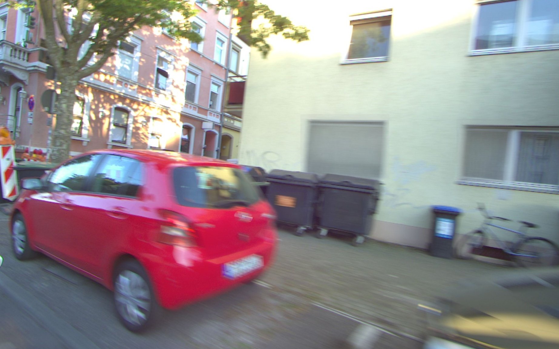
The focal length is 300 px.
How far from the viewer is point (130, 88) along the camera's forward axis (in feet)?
60.0

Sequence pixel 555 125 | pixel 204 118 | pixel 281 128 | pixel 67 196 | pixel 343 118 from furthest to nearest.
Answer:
pixel 204 118
pixel 281 128
pixel 343 118
pixel 555 125
pixel 67 196

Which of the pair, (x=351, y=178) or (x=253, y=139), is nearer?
(x=351, y=178)

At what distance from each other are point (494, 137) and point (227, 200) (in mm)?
6414

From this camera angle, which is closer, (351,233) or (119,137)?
(351,233)

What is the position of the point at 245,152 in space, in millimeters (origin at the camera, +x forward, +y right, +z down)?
(9347, -1067, -650)

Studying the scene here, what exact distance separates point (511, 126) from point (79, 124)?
61.8 feet

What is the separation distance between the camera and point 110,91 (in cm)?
1716

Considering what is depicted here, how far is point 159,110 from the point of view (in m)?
20.2

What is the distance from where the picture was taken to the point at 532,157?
6.35 meters

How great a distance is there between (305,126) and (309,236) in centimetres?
307

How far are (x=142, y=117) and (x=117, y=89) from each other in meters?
2.15

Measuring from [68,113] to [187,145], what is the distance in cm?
1621

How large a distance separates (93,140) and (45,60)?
10.5 m

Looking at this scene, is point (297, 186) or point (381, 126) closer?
point (297, 186)

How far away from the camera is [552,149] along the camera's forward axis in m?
6.20

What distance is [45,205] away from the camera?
338 centimetres

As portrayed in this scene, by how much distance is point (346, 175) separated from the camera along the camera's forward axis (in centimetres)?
781

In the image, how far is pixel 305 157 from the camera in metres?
8.41

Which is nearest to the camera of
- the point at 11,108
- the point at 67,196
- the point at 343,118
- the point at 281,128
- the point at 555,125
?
the point at 67,196

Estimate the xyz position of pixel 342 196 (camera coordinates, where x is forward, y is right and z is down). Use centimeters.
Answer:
(659, 141, 48)

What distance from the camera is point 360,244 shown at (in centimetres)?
638

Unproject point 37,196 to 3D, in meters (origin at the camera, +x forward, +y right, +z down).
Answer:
(3.61, -2.90, 0.25)
